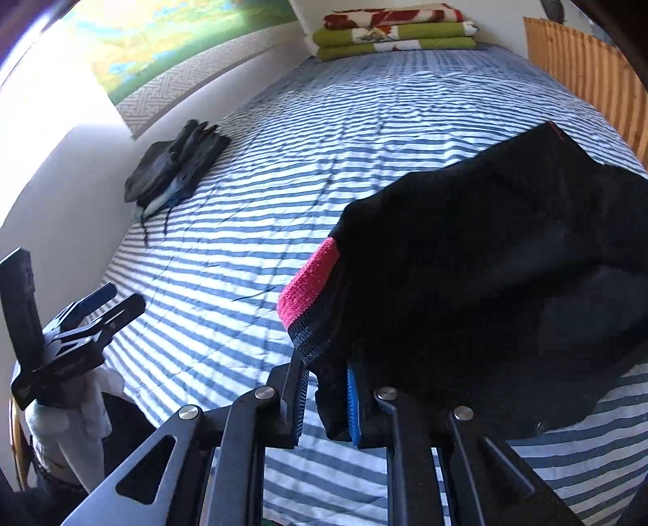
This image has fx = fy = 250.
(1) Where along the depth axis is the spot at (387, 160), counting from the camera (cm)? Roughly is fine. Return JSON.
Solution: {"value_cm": 32}
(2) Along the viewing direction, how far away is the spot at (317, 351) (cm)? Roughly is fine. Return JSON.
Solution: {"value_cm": 9}
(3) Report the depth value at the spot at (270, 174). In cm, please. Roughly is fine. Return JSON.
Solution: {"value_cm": 41}
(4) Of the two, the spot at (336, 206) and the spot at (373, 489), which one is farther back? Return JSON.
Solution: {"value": "spot at (336, 206)"}
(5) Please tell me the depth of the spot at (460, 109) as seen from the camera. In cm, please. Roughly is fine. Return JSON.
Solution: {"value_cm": 35}
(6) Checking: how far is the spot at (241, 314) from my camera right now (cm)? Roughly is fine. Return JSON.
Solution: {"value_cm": 27}
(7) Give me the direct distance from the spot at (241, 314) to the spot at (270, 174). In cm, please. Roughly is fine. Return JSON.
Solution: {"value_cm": 27}
